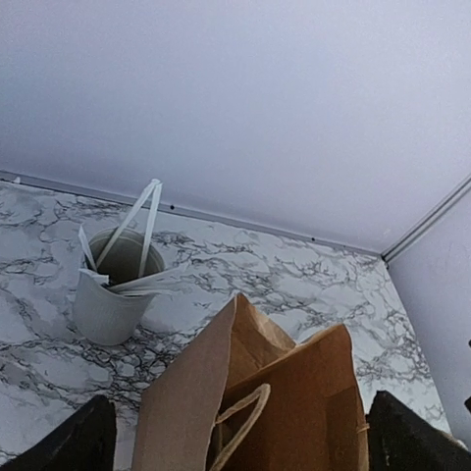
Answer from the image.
Relative to my fingertips, how far to the side is the paper bag at pixel (242, 348)? Report lengths in centimetres. Reply in plain English.

That's 0.2cm to the right.

Along the approach axis only, how far from the fingertips to the paper bag at pixel (242, 348)? Report lengths in centimetres. Reply in plain English.

14.5cm in the pointing direction.

